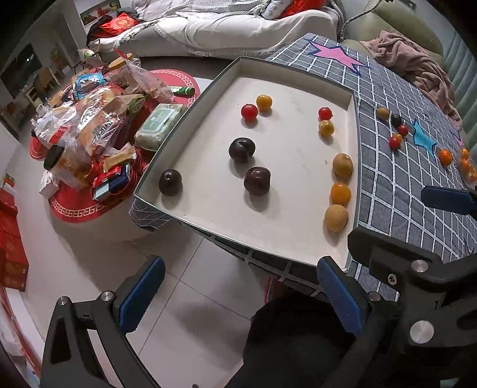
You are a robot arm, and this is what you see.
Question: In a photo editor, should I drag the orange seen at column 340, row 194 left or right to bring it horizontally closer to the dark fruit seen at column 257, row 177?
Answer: left

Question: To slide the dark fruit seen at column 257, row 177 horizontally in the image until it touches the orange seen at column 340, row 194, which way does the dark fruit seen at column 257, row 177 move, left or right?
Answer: right

